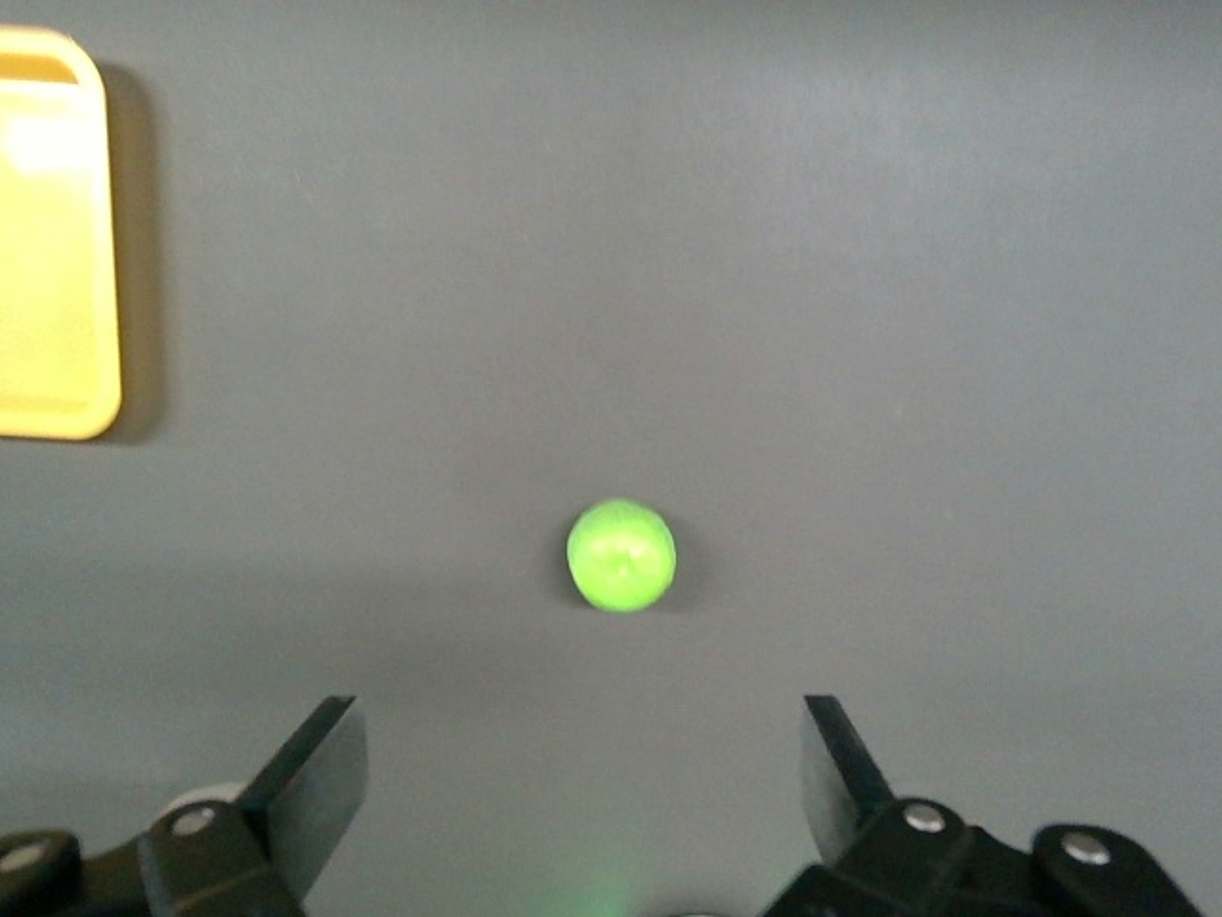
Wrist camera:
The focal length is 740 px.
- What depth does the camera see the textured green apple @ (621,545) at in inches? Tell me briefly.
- The camera is 19.1 in from the textured green apple @ (621,545).
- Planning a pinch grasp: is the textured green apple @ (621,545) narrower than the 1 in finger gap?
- no
